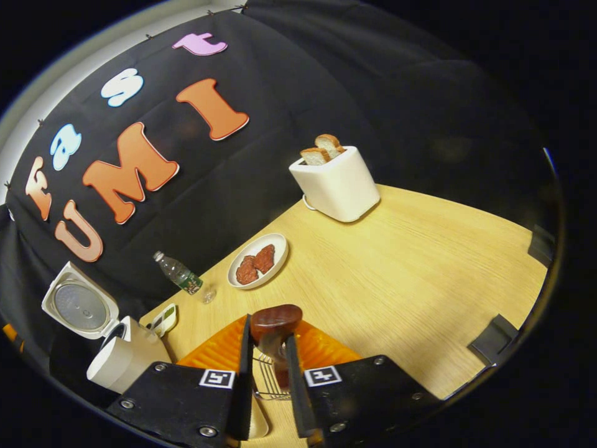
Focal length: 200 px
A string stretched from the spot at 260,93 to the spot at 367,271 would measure 74.6 centimetres.
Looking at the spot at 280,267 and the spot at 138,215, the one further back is the spot at 138,215.
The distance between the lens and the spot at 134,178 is 52.1 centimetres.
